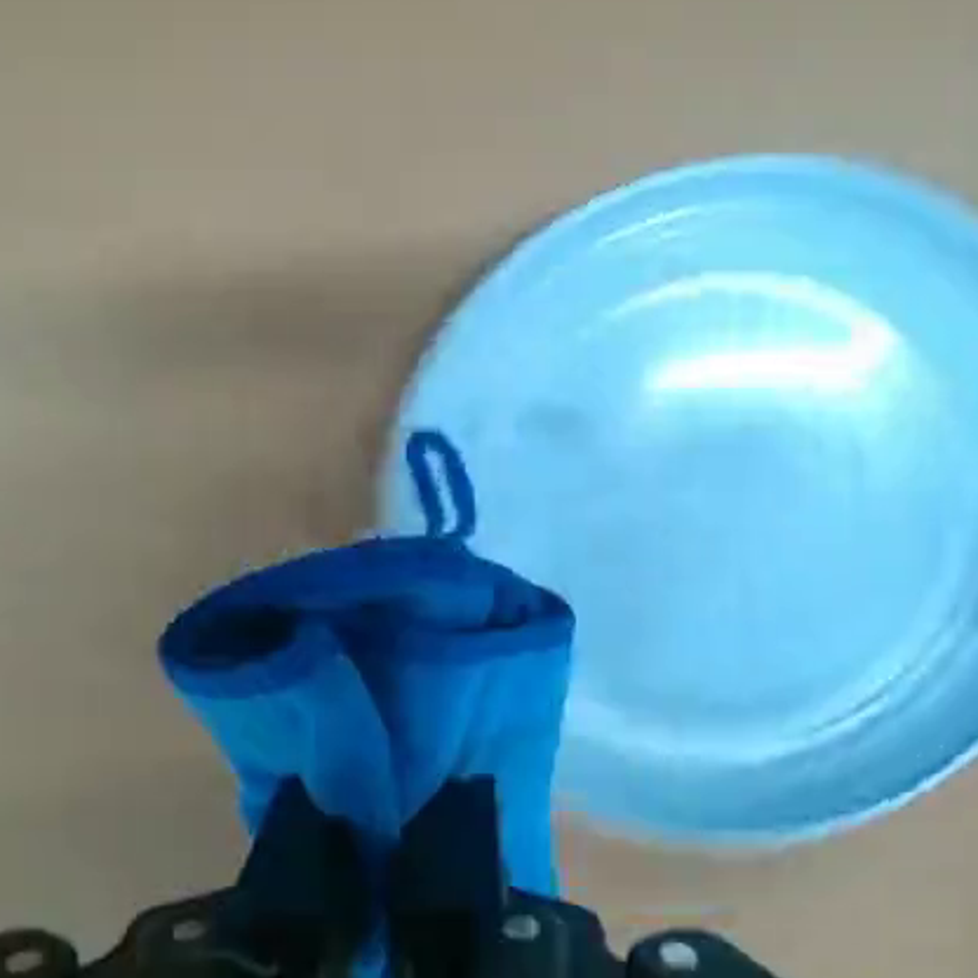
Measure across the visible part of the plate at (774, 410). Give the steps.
Actual size ~ 19.5 cm
Edges: (587, 205), (956, 770)
Size in pixels = sqrt((956 - 587)**2 + (770 - 205)**2) = 675 px
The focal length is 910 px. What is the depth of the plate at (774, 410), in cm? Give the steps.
Distance from the camera = focal length * actual size / size in pixels = 910 * 19.5 / 675 = 26.3 cm
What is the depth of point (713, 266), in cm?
25.4
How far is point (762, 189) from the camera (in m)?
0.241
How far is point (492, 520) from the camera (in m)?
0.276
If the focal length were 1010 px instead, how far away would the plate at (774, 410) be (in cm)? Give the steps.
Distance from the camera = focal length * actual size / size in pixels = 1010 * 19.5 / 675 = 29.2 cm
